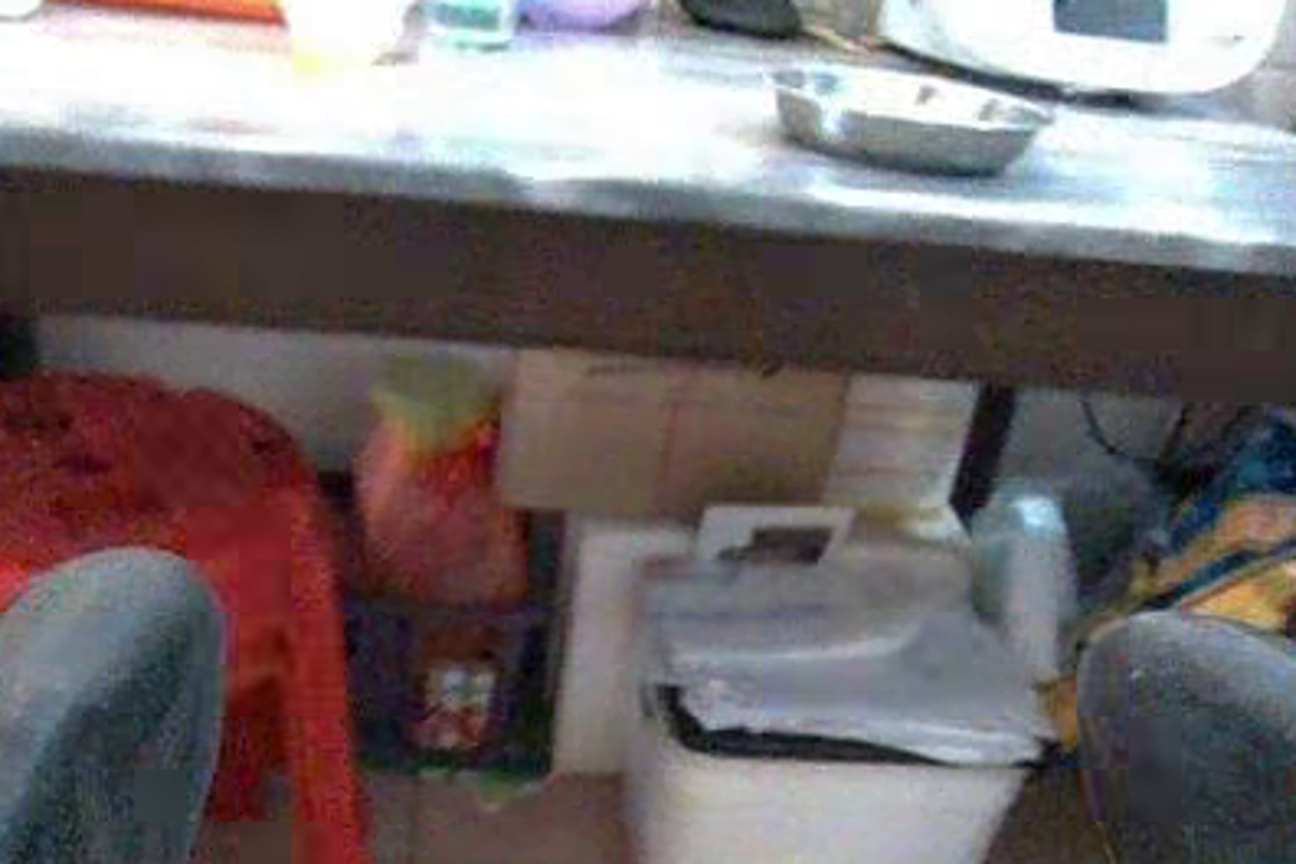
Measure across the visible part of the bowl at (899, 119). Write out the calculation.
Actual size: about 12.8 cm
Endpoints: (776, 100), (1032, 140)
Size in the image = sqrt((1032 - 776)^2 + (140 - 100)^2) = 259 px
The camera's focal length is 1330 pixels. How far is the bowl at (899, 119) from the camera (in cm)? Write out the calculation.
Depth = focal length * actual size / size in the image = 1330 * 12.8 / 259 = 65.7 cm
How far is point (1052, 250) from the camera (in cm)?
61.5
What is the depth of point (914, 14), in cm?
105.8
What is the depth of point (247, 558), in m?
0.809
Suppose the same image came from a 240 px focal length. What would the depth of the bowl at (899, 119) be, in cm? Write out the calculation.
Depth = focal length * actual size / size in the image = 240 * 12.8 / 259 = 11.9 cm
